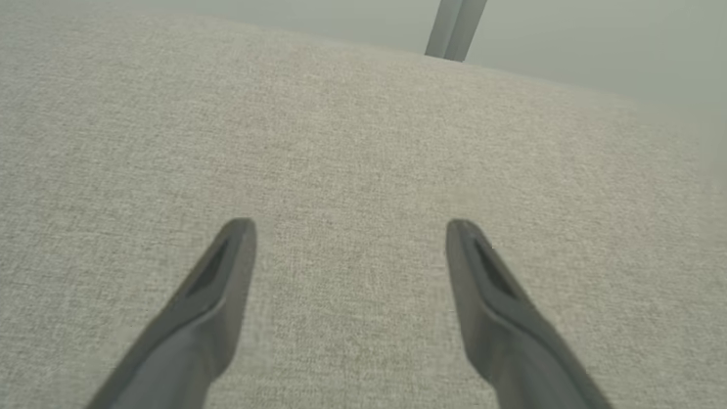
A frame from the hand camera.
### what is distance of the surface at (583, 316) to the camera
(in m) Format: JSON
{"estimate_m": 0.216}

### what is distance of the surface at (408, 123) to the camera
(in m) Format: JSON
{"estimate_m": 0.308}

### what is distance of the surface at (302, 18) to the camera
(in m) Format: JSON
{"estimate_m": 0.708}

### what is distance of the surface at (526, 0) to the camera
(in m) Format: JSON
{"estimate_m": 0.714}

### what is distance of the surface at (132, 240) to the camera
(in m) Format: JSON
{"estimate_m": 0.195}

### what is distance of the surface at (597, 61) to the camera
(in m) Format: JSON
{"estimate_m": 0.775}

